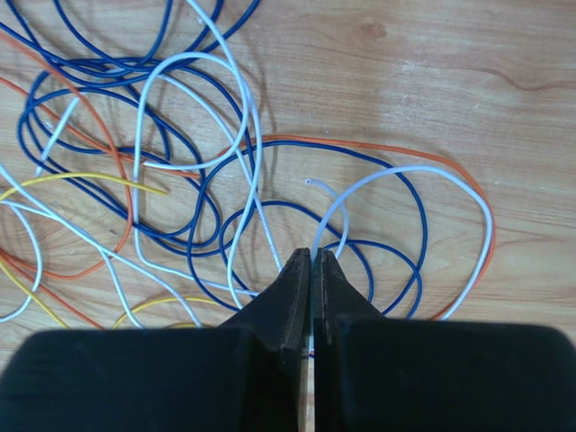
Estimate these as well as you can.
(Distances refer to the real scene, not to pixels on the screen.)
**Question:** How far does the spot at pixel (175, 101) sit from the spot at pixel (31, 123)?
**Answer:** 0.07m

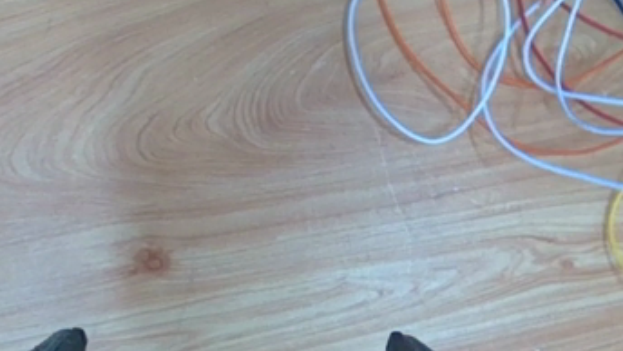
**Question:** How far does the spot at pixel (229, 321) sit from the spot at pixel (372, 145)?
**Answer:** 0.10m

